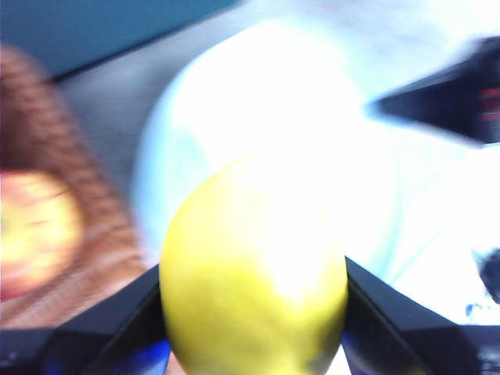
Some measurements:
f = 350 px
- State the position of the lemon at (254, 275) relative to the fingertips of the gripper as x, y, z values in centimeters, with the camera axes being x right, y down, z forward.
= 0.0, -0.7, -5.2
